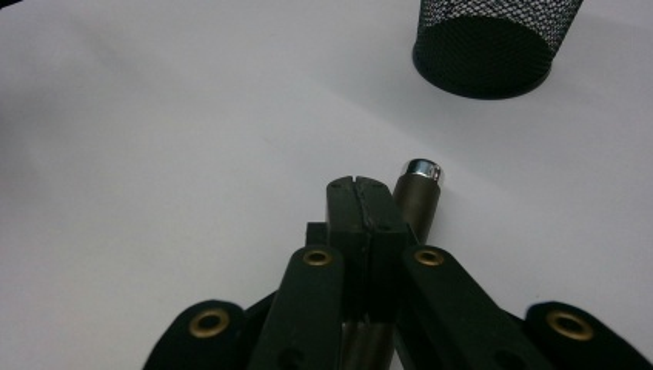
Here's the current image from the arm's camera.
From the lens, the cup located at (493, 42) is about 16.9 cm away.
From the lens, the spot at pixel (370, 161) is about 17.5 cm away.
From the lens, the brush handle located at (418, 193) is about 13.5 cm away.
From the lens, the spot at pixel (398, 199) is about 13.7 cm away.
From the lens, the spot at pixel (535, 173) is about 16.0 cm away.
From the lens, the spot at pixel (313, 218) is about 15.8 cm away.
